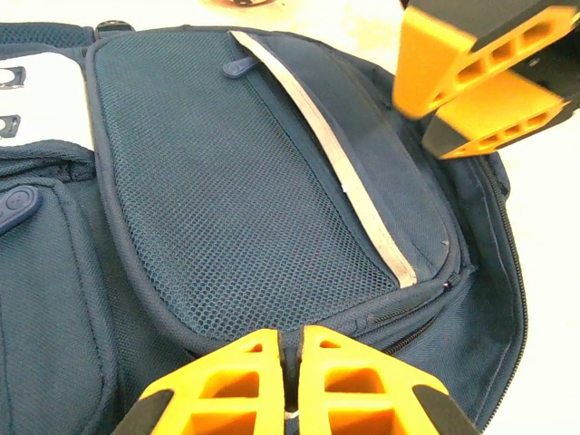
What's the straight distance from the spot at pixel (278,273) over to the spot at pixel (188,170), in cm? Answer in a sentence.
The distance separating the spot at pixel (278,273) and the spot at pixel (188,170) is roughly 5.9 cm.
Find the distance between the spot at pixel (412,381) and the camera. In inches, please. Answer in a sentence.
Relative to the camera, the spot at pixel (412,381) sits at a depth of 2.5 in.
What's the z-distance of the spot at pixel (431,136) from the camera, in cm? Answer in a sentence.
The range from the camera to the spot at pixel (431,136) is 18.1 cm.
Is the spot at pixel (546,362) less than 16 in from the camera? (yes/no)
yes
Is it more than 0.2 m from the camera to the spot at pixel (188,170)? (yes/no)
no
